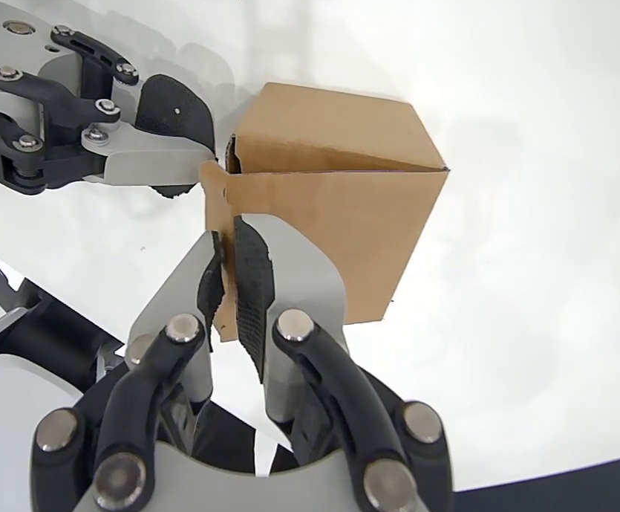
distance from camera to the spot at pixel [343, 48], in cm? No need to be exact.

18 cm

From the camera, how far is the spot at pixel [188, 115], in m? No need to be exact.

0.14 m

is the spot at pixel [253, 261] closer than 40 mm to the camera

no

